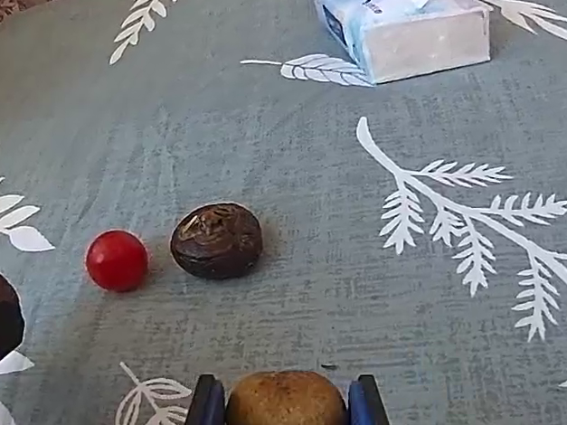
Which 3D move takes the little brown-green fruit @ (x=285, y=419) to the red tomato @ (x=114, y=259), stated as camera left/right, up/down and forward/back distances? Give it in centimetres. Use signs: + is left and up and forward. +7.8, +3.1, +13.9
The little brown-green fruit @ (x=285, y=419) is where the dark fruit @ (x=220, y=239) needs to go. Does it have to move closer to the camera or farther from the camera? closer
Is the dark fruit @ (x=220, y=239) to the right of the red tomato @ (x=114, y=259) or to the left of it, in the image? right
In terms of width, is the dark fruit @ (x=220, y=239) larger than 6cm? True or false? false
